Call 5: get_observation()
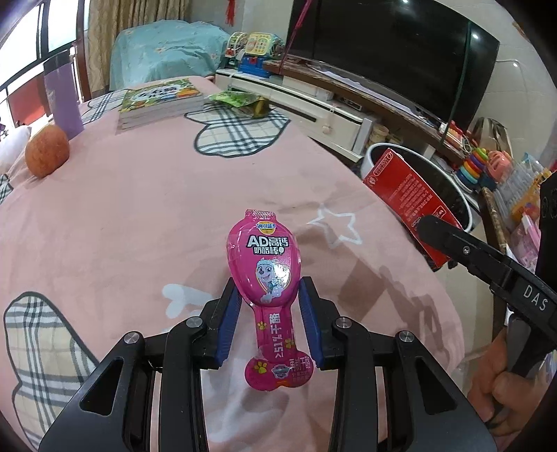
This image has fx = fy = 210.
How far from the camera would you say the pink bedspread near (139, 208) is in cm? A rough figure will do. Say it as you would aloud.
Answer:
Nineteen centimetres
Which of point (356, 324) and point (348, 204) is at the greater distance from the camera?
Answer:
Point (348, 204)
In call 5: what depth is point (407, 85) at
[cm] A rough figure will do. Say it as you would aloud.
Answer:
Seventy-seven centimetres
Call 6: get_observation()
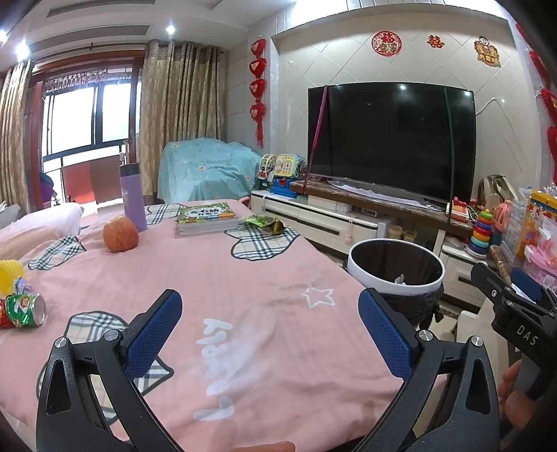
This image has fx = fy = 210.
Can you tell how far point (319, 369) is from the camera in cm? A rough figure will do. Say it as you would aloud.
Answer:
Nineteen centimetres
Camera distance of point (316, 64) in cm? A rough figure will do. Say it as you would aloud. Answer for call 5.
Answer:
One hundred eight centimetres
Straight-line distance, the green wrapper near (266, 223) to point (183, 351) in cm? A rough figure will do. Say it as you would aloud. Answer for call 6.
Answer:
Thirty-eight centimetres
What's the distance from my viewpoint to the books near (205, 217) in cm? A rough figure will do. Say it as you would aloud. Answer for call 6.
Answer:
Fifty-seven centimetres
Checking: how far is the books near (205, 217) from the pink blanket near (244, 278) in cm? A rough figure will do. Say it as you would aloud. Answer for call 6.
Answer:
Twenty-seven centimetres
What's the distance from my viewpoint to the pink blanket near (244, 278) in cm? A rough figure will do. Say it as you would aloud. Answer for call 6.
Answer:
Thirty-five centimetres
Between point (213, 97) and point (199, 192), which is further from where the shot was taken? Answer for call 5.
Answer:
Point (213, 97)
